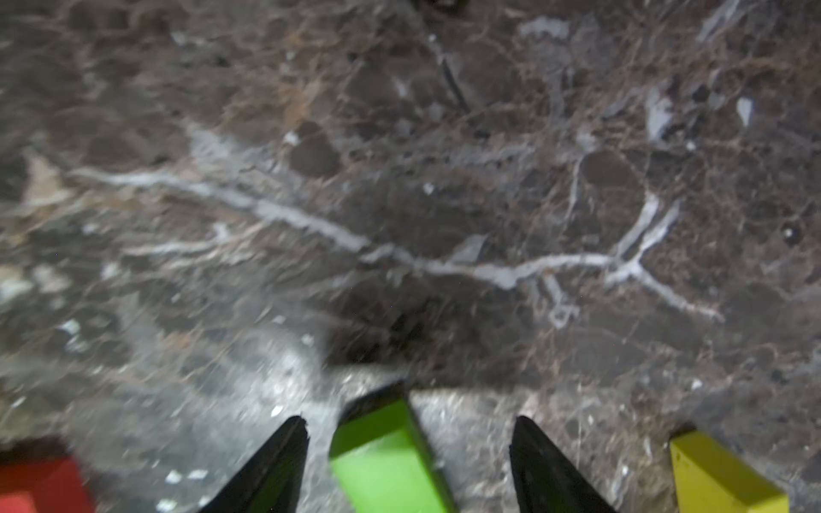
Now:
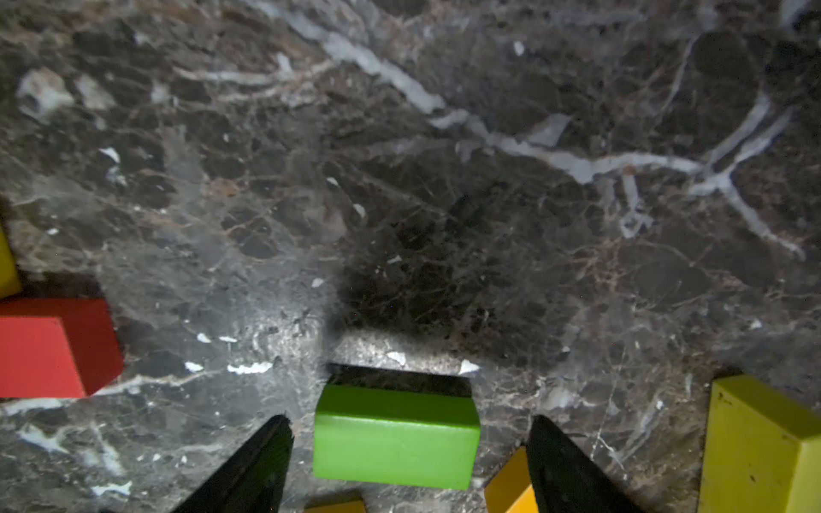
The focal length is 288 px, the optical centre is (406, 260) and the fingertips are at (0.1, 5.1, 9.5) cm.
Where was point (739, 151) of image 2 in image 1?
[642, 241]
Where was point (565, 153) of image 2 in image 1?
[487, 265]
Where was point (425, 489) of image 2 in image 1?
out of view
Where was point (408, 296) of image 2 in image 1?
[365, 409]
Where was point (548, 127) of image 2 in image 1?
[467, 246]
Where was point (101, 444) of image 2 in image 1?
out of view
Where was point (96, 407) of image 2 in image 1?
out of view
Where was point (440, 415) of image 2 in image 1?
out of view
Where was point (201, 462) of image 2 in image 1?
out of view
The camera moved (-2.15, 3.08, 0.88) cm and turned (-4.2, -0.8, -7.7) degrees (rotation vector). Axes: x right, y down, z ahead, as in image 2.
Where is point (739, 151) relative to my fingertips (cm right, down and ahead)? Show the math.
In image 1: (642, 241)
Lens distortion: small
With the camera's turn undone = (642, 241) rotated by (4.2, 0.8, 7.7) degrees = (651, 252)
Parallax in y = 252 - 151 = 101 px
Pixels from centre = 252 - 260 = -8 px
Depth = (focal length * move down - pixels from centre * move ahead) / parallax = (288 * 3.08 - (-8) * 0.88) / 101 = (887.04 - (-7.04)) / 101 = 894.08 / 101 = 8.9 cm
Right of the camera ~ 10.4 cm
Down from the camera ~ -3.1 cm
From the fingertips = (right, down, depth) - fingertips = (10.4, -3.1, 8.9) - (0.1, 5.1, 9.5) = (10.3, -8.2, -0.6) cm
If I closed now, would that point be between the fingertips? no
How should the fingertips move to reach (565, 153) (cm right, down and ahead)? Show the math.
In image 1: (487, 265)
Lens distortion: small
With the camera's turn undone = (487, 265) rotated by (4.2, 0.8, 7.7) degrees = (491, 255)
Parallax in y = 255 - 153 = 102 px
Pixels from centre = 255 - 260 = -5 px
Depth = (focal length * move down - pixels from centre * move ahead) / parallax = (288 * 3.08 - (-5) * 0.88) / 102 = (887.04 - (-4.4)) / 102 = 891.44 / 102 = 8.7 cm
Right of the camera ~ 4.9 cm
Down from the camera ~ -3.0 cm
From the fingertips = (right, down, depth) - fingertips = (4.9, -3.0, 8.7) - (0.1, 5.1, 9.5) = (4.8, -8.1, -0.8) cm
If I closed now, would that point be between the fingertips? no
